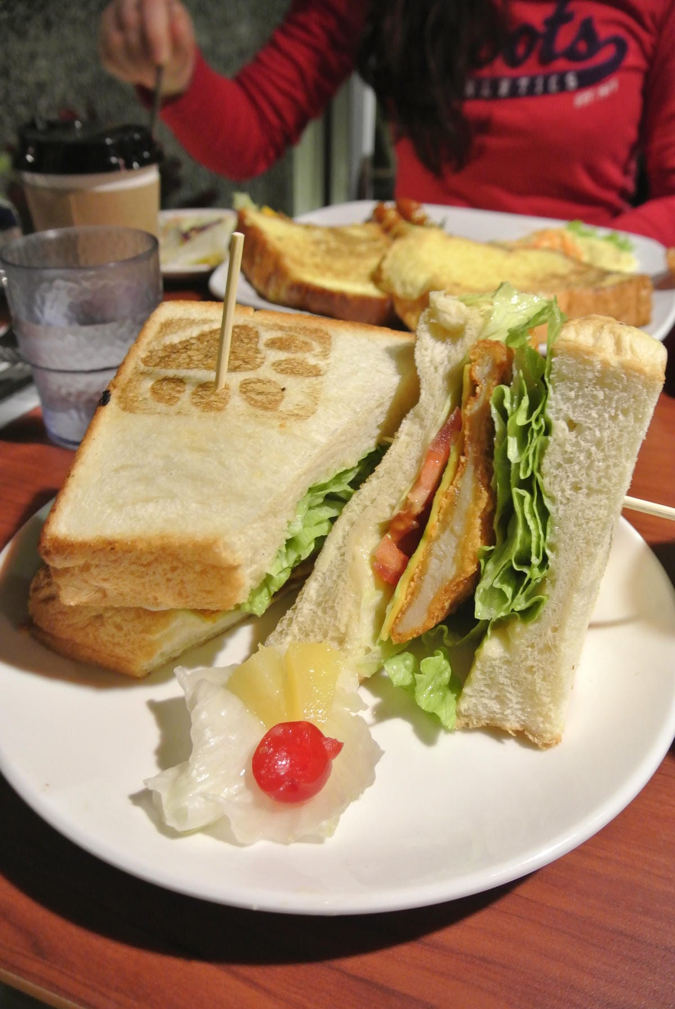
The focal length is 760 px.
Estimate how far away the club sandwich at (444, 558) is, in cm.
23.2
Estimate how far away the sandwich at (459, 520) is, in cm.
23.2
